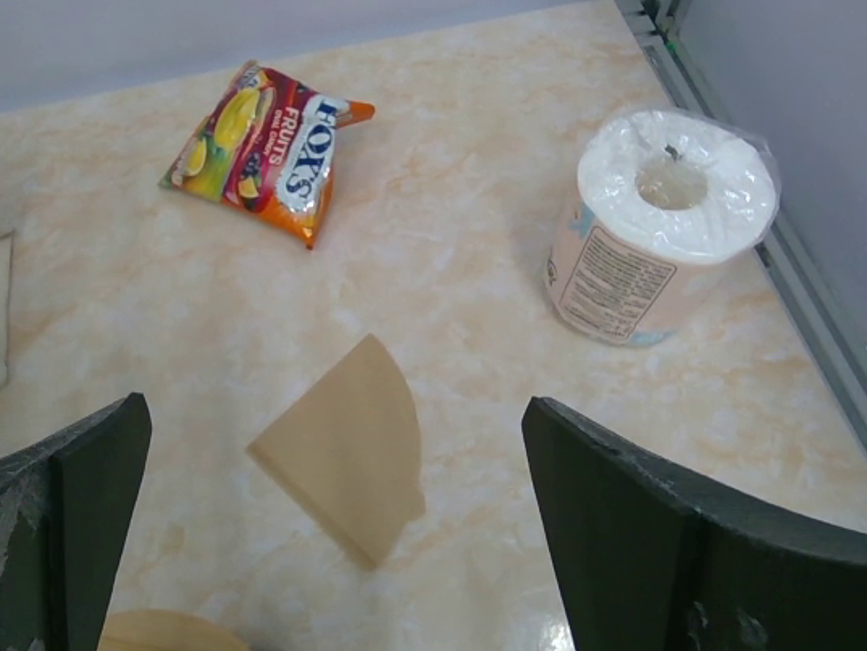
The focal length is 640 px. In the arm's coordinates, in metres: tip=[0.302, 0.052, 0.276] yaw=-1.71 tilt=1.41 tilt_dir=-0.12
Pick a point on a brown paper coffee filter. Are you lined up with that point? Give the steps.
Brown paper coffee filter: at (343, 449)
Where the gripper would land, going straight down: (397, 585)
Offset right in the image ~ -0.032 m
Offset up in the image ~ 0.083 m
Image right, in the arm's axes = (cos(yaw), sin(yaw)) = (cos(-1.71), sin(-1.71)) = (-0.139, -0.990)
Image up, in the arm's axes = (-sin(yaw), cos(yaw)) = (0.990, -0.139)
Move = offset right * image right + offset up * image up = -0.032 * (-0.139, -0.990) + 0.083 * (0.990, -0.139) = (0.087, 0.020) m
Target = tip + move = (0.302, 0.052) + (0.087, 0.020) = (0.389, 0.072) m
Length of the move = sqrt(0.087**2 + 0.020**2) = 0.089 m
Lined up (within 0.02 m)? 0.089 >= 0.02, so no
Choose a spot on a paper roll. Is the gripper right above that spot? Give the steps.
Paper roll: at (677, 197)
Where the gripper would land, going straight down: (397, 585)
Offset right in the image ~ 0.172 m
Offset up in the image ~ 0.184 m
Image right, in the arm's axes = (cos(yaw), sin(yaw)) = (cos(-1.71), sin(-1.71)) = (-0.139, -0.990)
Image up, in the arm's axes = (-sin(yaw), cos(yaw)) = (0.990, -0.139)
Move = offset right * image right + offset up * image up = 0.172 * (-0.139, -0.990) + 0.184 * (0.990, -0.139) = (0.158, -0.196) m
Target = tip + move = (0.302, 0.052) + (0.158, -0.196) = (0.460, -0.144) m
Length of the move = sqrt(0.158**2 + (-0.196)**2) = 0.252 m
Lined up (within 0.02 m)? 0.252 >= 0.02, so no
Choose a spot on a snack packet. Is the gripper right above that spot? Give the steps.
Snack packet: at (257, 157)
Where the gripper would land, going straight down: (397, 585)
Offset right in the image ~ -0.091 m
Offset up in the image ~ 0.299 m
Image right, in the arm's axes = (cos(yaw), sin(yaw)) = (cos(-1.71), sin(-1.71)) = (-0.139, -0.990)
Image up, in the arm's axes = (-sin(yaw), cos(yaw)) = (0.990, -0.139)
Move = offset right * image right + offset up * image up = -0.091 * (-0.139, -0.990) + 0.299 * (0.990, -0.139) = (0.309, 0.049) m
Target = tip + move = (0.302, 0.052) + (0.309, 0.049) = (0.611, 0.101) m
Length of the move = sqrt(0.309**2 + 0.049**2) = 0.313 m
Lined up (within 0.02 m)? 0.313 >= 0.02, so no
